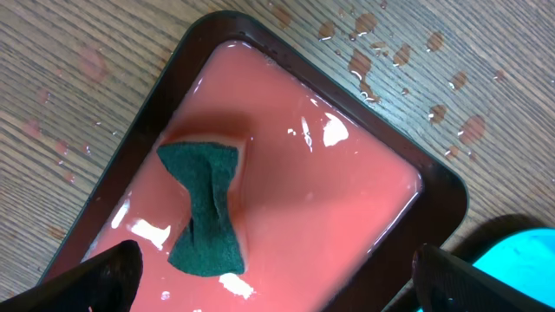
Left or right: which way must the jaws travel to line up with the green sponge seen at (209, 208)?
Left.
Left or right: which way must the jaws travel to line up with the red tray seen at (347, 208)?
Right.
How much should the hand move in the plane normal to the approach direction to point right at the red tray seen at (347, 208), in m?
Right by 0.050 m / down by 0.051 m.
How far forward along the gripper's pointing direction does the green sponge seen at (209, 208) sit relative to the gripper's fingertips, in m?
About 0.068 m.
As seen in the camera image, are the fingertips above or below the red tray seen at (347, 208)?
Below.
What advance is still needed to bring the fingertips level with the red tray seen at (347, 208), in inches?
About 3.7 in.
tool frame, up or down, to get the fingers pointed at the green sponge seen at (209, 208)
Down.
